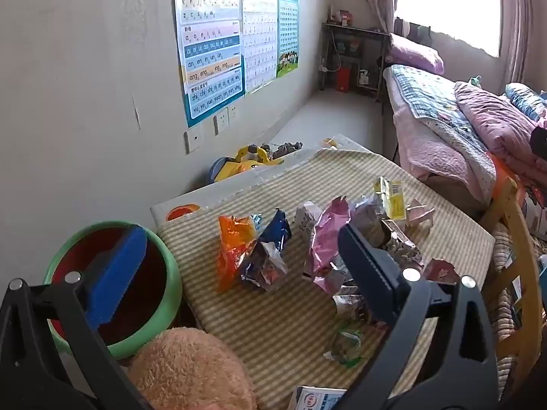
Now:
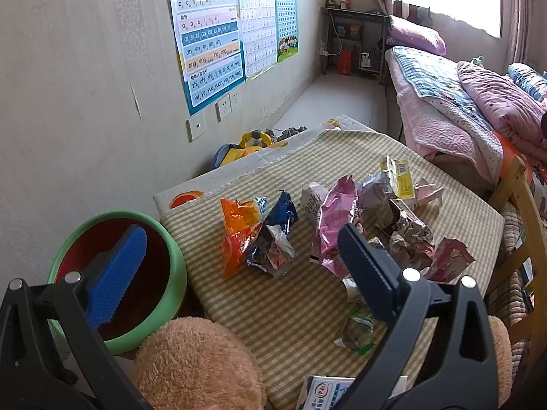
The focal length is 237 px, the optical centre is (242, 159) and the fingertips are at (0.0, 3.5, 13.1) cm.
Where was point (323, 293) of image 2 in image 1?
[313, 310]
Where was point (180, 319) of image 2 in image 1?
[176, 329]
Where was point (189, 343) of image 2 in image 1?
[184, 352]
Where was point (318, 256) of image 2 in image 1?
[310, 274]
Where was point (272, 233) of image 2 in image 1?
[266, 250]
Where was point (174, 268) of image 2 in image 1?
[170, 279]
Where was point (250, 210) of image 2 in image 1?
[246, 228]
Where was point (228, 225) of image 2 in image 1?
[225, 241]
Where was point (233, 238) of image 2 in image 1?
[229, 254]
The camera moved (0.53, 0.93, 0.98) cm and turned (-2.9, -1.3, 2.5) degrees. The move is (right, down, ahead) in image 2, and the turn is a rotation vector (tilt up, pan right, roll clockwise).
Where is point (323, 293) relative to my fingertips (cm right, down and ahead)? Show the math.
Match in image 1: (313, 310)
Lens distortion: too large to triangulate
Estimated depth ≈ 25.4 cm
Right of the camera ≈ 10.3 cm
Down from the camera ≈ 17.2 cm
Offset = (right, down, depth) − fingertips = (10.3, 17.2, 25.4) − (0.0, 3.5, 13.1) = (10.3, 13.7, 12.3) cm
Between the fingers? no
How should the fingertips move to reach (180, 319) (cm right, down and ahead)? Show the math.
Match in image 1: (176, 329)
Lens distortion: too large to triangulate
Estimated depth ≈ 20.4 cm
Right of the camera ≈ -6.6 cm
Down from the camera ≈ 17.2 cm
Offset = (right, down, depth) − fingertips = (-6.6, 17.2, 20.4) − (0.0, 3.5, 13.1) = (-6.6, 13.7, 7.3) cm
Between the fingers? no
